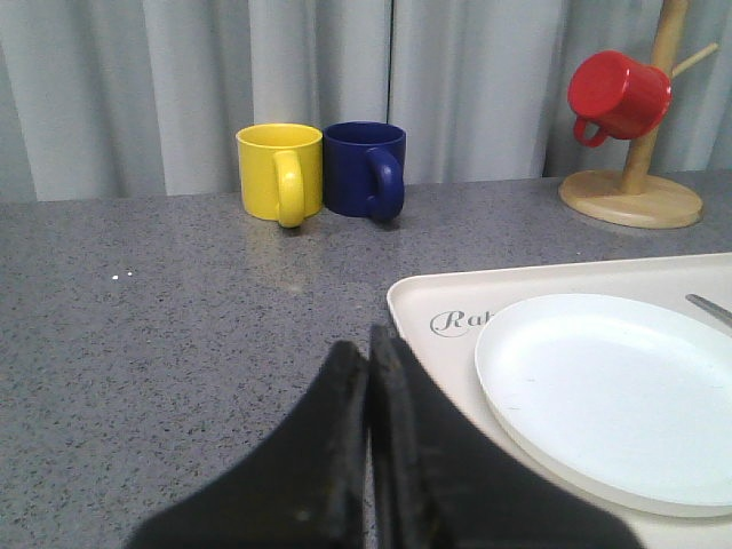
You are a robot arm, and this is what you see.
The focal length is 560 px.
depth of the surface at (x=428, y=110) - 65 centimeters.
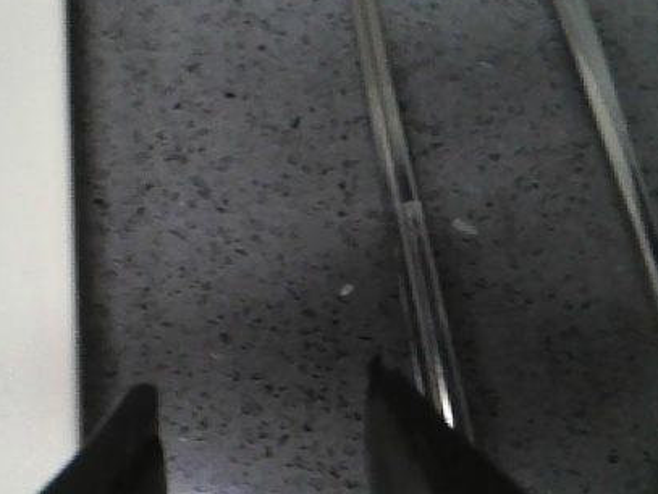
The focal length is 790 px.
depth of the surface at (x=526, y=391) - 23 centimeters.
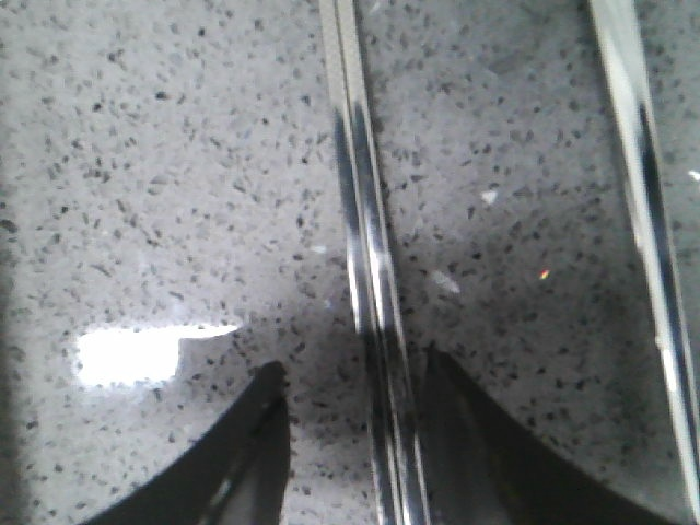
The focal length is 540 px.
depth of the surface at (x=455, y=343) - 13 centimeters.
